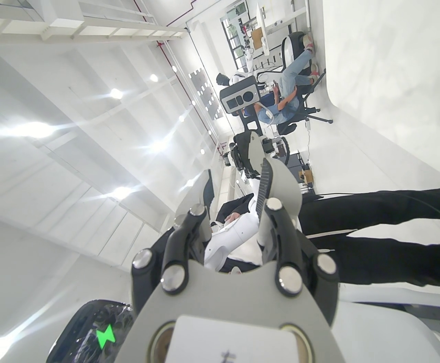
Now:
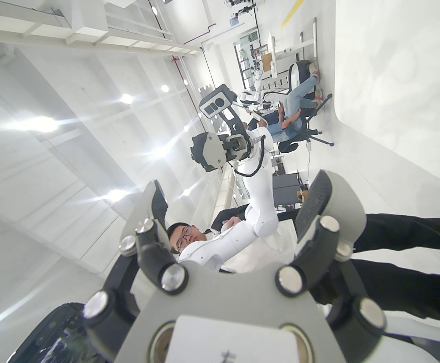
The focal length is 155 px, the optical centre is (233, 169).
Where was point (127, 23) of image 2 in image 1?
[103, 9]
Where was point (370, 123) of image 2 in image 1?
[362, 108]
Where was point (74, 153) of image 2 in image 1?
[74, 155]
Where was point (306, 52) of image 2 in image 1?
[299, 22]
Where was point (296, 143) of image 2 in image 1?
[294, 124]
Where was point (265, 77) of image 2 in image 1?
[257, 56]
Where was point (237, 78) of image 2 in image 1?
[228, 59]
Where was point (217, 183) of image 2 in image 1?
[219, 171]
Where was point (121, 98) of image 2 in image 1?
[110, 93]
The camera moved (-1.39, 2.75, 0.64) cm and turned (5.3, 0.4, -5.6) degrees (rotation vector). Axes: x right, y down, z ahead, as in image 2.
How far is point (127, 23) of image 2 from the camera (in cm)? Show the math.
In image 1: (103, 9)
Lens distortion: small
Corrected for the turn = (103, 9) rotated by (-5.3, -0.4, 5.6) degrees = (127, 25)
Disparity in y = 25 - 23 = 2 px, too small to triangulate
Estimated depth ≈ 464.7 cm
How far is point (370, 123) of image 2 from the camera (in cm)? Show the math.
In image 1: (362, 108)
Lens distortion: small
Corrected for the turn = (362, 108) rotated by (-5.3, -0.4, 5.6) degrees = (361, 137)
Disparity in y = 137 - 123 = 14 px
Pixels from centre = 137 - 169 = -32 px
Depth = (focal length × move down - pixels from centre × move ahead) / disparity = (155 × 2.75 - (-32) × 0.64) / 14 = (426.25 - (-20.48)) / 14 = 446.73 / 14 = 31.9 cm
